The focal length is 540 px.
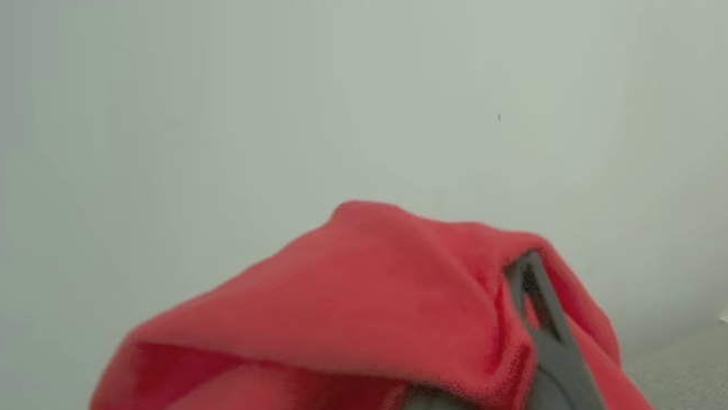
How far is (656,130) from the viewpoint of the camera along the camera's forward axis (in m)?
0.766

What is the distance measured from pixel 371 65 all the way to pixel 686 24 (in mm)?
501

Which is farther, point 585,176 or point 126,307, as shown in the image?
point 585,176

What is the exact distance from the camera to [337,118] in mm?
602

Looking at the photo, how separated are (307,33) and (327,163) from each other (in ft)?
0.442

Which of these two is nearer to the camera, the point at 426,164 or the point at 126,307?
the point at 126,307

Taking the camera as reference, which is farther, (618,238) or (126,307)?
(618,238)

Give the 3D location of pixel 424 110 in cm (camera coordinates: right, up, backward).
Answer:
(7.2, 11.1, -63.4)

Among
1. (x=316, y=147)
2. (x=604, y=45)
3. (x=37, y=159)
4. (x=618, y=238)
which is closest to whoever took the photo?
(x=37, y=159)

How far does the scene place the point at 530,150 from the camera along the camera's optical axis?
0.697 m

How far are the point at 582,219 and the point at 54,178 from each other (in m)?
0.634

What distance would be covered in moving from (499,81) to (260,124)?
0.939 ft

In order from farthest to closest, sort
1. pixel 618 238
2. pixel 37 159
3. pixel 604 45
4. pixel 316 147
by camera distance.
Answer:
pixel 618 238, pixel 604 45, pixel 316 147, pixel 37 159

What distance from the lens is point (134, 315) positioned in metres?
0.588

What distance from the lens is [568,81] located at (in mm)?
688

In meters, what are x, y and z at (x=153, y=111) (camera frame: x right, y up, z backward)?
(-0.188, 0.086, -0.545)

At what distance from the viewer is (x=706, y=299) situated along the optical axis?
36.68 inches

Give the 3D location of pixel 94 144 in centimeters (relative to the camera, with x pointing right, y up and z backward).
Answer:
(-23.4, 5.3, -53.7)

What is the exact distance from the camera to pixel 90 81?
0.522m

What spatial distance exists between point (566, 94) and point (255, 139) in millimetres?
401

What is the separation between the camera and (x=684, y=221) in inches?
33.24

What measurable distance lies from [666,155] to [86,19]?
766 millimetres

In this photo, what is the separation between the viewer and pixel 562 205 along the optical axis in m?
0.741
